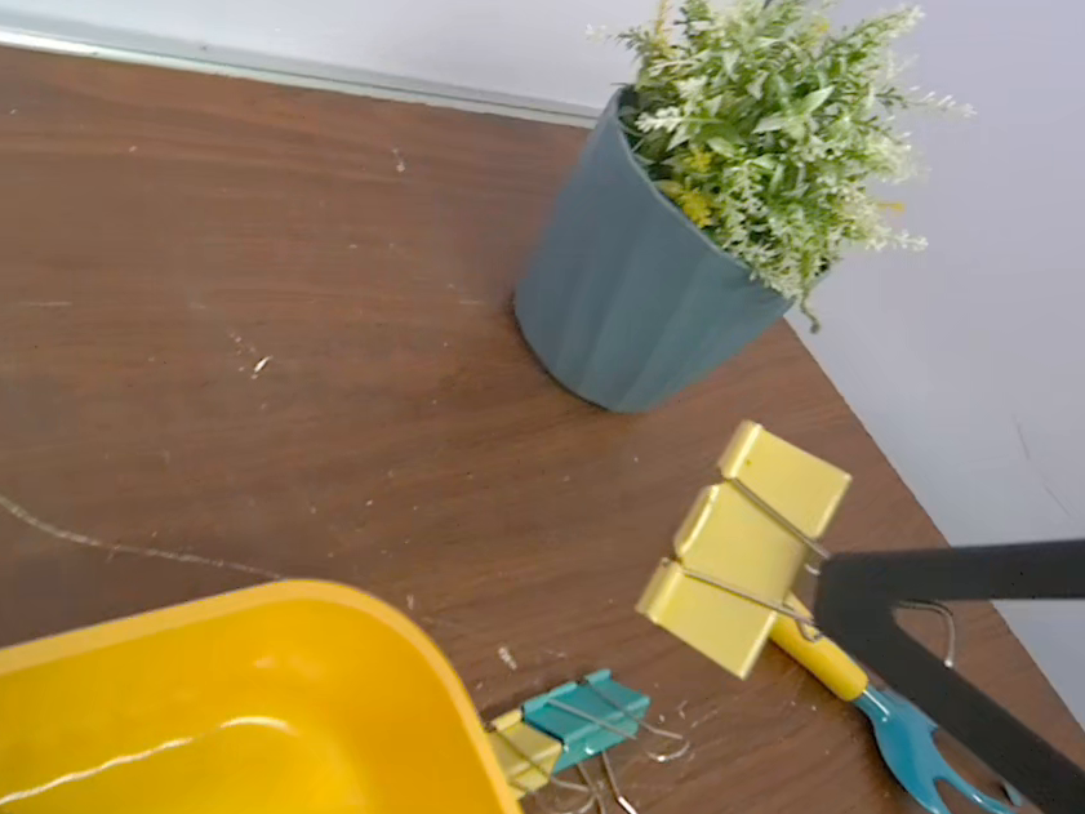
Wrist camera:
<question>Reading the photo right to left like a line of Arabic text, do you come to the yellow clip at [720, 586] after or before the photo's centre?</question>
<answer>Before.</answer>
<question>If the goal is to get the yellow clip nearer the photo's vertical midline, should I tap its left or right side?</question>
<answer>Right.</answer>
